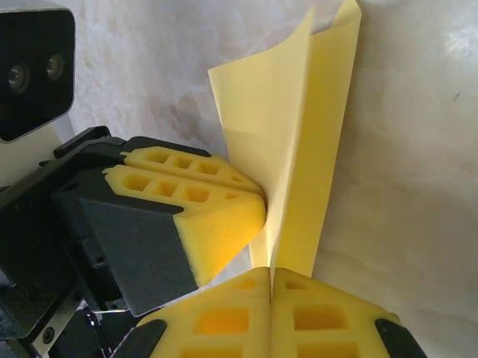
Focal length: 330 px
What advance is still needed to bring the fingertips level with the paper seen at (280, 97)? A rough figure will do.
4 centimetres.

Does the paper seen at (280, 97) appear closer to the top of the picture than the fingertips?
Yes.

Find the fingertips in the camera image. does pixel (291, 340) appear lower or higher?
Lower.

